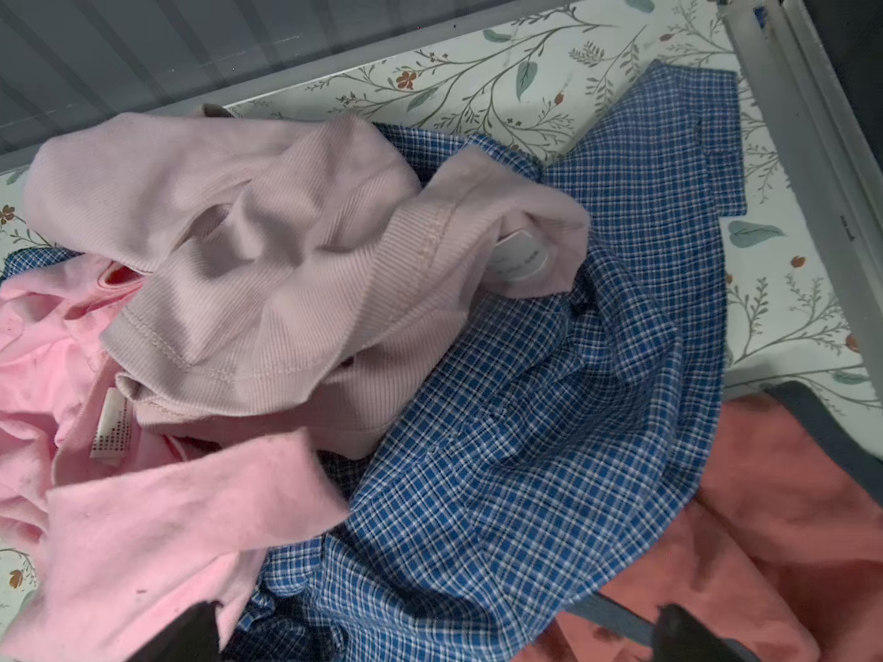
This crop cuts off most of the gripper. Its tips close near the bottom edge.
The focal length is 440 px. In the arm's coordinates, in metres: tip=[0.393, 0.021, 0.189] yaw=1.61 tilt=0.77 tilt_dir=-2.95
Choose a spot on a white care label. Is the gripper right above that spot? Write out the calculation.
White care label: at (521, 257)
Going straight down, the gripper lands at: (470, 577)
Offset right in the picture ≈ 0.028 m
Offset up in the picture ≈ 0.117 m
Picture right, in the arm's axes = (cos(yaw), sin(yaw)) = (cos(1.61), sin(1.61)) = (-0.039, 0.999)
Picture up, in the arm's axes = (-sin(yaw), cos(yaw)) = (-0.999, -0.039)
Move = offset right × picture right + offset up × picture up = 0.028 × (-0.039, 0.999) + 0.117 × (-0.999, -0.039) = (-0.118, 0.023) m
Target = tip + move = (0.393, 0.021) + (-0.118, 0.023) = (0.275, 0.044) m
Length of the move = √((-0.118)² + 0.023²) = 0.120 m
Lined up (within 0.02 m)? 0.120 ≥ 0.02, so no
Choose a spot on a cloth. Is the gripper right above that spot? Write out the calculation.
Cloth: at (534, 471)
Going straight down, the gripper lands at: (470, 577)
Offset right in the picture ≈ 0.030 m
Offset up in the picture ≈ 0.040 m
Picture right, in the arm's axes = (cos(yaw), sin(yaw)) = (cos(1.61), sin(1.61)) = (-0.039, 0.999)
Picture up, in the arm's axes = (-sin(yaw), cos(yaw)) = (-0.999, -0.039)
Move = offset right × picture right + offset up × picture up = 0.030 × (-0.039, 0.999) + 0.040 × (-0.999, -0.039) = (-0.041, 0.028) m
Target = tip + move = (0.393, 0.021) + (-0.041, 0.028) = (0.352, 0.049) m
Length of the move = √((-0.041)² + 0.028²) = 0.050 m
Lined up (within 0.02 m)? 0.050 ≥ 0.02, so no
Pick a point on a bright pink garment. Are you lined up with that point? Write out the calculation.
Bright pink garment: at (145, 536)
Going straight down, the gripper lands at: (470, 577)
Offset right in the picture ≈ -0.107 m
Offset up in the picture ≈ 0.017 m
Picture right, in the arm's axes = (cos(yaw), sin(yaw)) = (cos(1.61), sin(1.61)) = (-0.039, 0.999)
Picture up, in the arm's axes = (-sin(yaw), cos(yaw)) = (-0.999, -0.039)
Move = offset right × picture right + offset up × picture up = -0.107 × (-0.039, 0.999) + 0.017 × (-0.999, -0.039) = (-0.013, -0.108) m
Target = tip + move = (0.393, 0.021) + (-0.013, -0.108) = (0.380, -0.087) m
Length of the move = √((-0.013)² + (-0.108)²) = 0.109 m
Lined up (within 0.02 m)? 0.109 ≥ 0.02, so no
